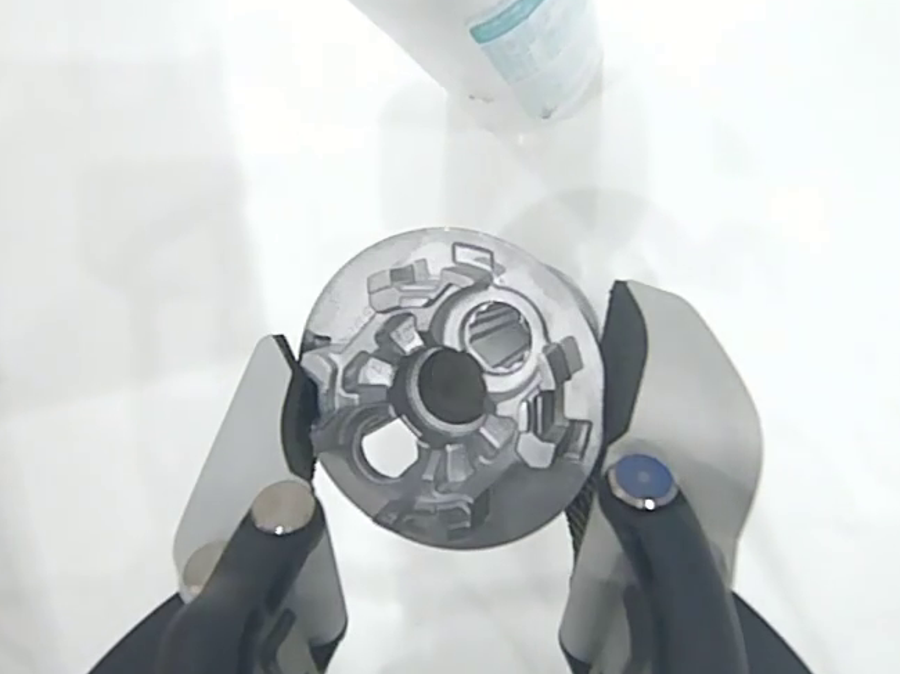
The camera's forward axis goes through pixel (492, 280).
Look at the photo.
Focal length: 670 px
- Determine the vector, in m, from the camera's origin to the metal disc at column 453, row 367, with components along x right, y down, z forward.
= -0.004, 0.010, 0.113
